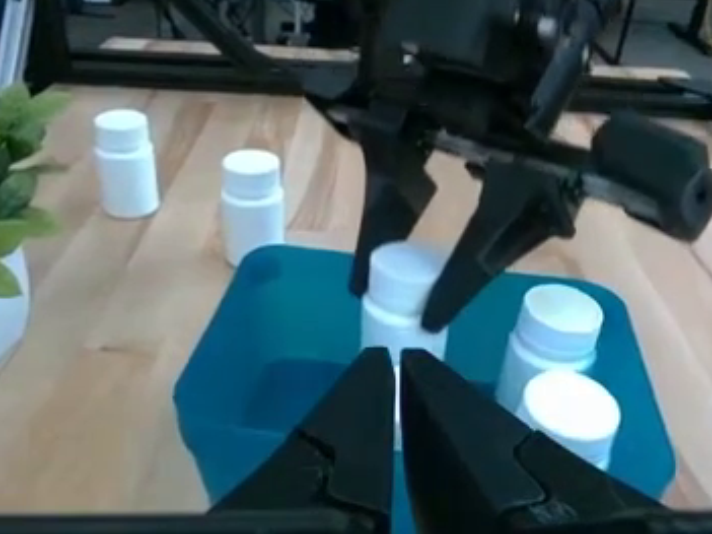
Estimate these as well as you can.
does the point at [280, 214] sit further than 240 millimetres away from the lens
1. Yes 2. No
1.
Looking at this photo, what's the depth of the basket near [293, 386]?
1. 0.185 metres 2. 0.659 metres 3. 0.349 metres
3.
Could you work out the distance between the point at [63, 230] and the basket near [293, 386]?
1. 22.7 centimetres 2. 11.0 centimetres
1.
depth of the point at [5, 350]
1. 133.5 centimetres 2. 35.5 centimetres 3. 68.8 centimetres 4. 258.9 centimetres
2.
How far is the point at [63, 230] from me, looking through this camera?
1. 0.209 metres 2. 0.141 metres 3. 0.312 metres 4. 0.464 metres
4.
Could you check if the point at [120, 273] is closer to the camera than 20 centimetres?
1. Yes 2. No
2.
